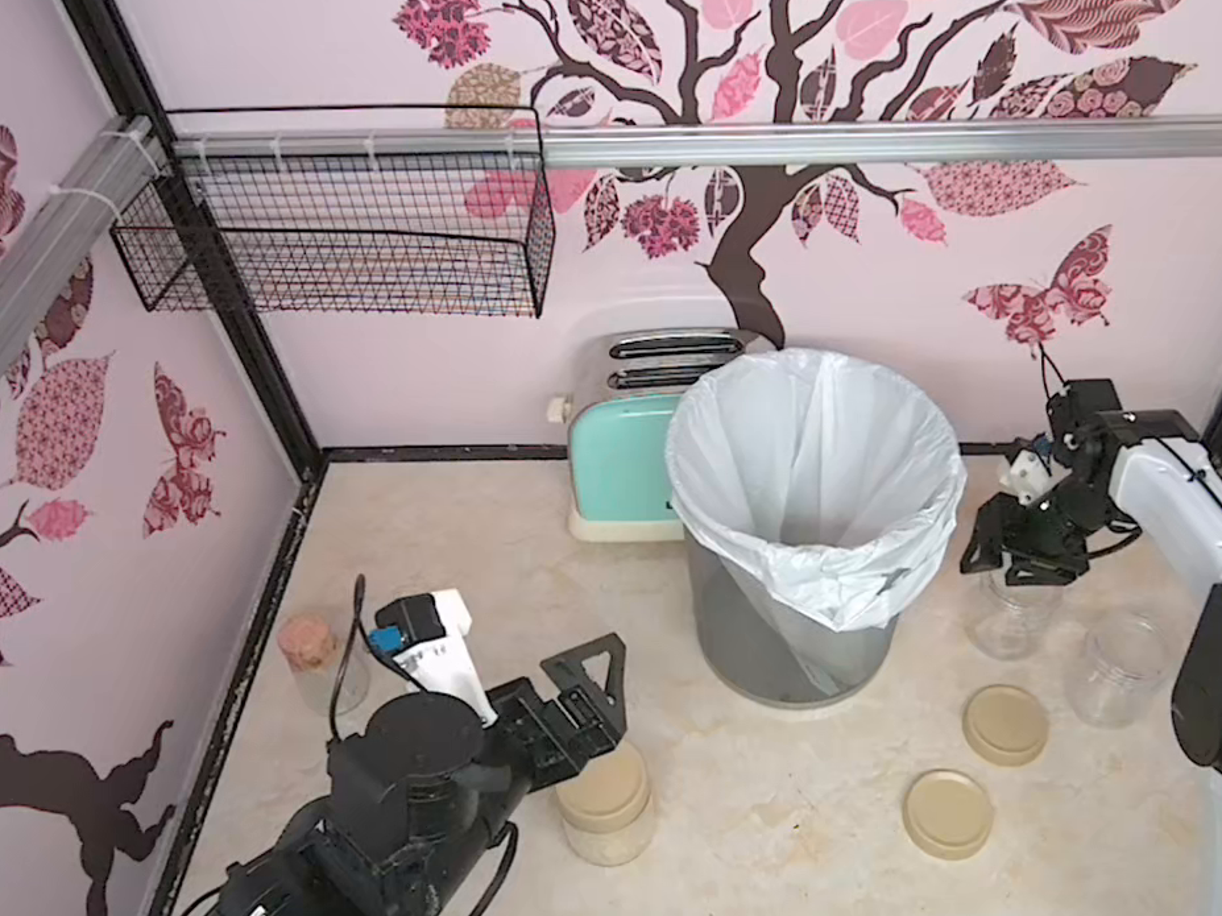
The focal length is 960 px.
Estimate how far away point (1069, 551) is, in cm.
88.0
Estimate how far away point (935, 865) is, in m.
0.89
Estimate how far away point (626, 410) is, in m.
1.02
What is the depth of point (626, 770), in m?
0.84
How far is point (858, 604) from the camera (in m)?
0.80
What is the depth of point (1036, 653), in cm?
104.0
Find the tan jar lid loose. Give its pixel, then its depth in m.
(1005, 724), 0.983 m
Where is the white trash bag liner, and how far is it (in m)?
(839, 483), 0.989 m
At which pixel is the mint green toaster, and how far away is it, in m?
(617, 409), 1.022 m
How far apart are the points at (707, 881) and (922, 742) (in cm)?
26.0
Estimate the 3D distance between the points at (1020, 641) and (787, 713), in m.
0.28
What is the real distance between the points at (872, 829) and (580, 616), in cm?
39.7
